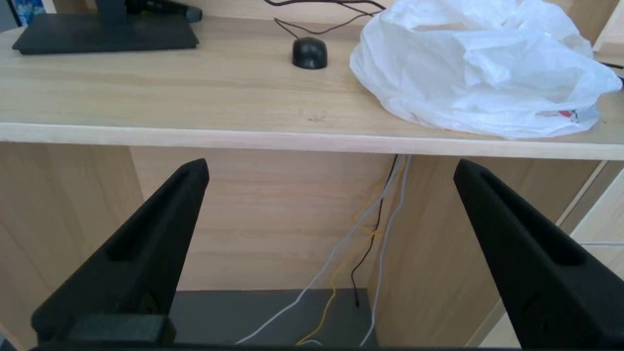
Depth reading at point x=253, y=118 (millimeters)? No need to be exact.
326

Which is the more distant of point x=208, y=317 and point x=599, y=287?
point x=208, y=317

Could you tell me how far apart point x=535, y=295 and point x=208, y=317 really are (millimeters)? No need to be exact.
1241

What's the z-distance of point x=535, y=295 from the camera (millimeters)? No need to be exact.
84

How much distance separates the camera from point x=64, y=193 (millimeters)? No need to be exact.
603

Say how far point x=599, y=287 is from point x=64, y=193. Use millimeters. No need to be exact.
755

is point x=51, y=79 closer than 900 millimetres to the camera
Yes.

